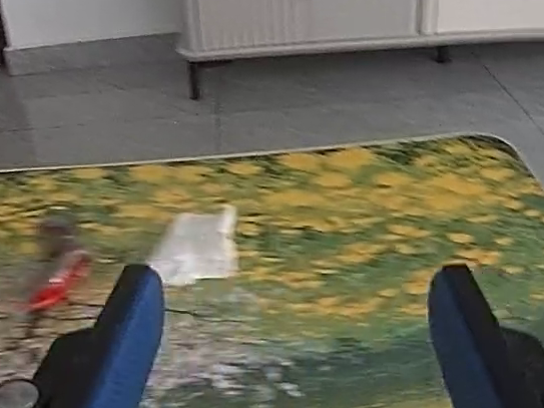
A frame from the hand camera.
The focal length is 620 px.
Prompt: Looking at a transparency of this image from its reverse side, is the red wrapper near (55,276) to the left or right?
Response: right

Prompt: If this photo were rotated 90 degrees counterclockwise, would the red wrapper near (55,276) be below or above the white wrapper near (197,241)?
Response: below

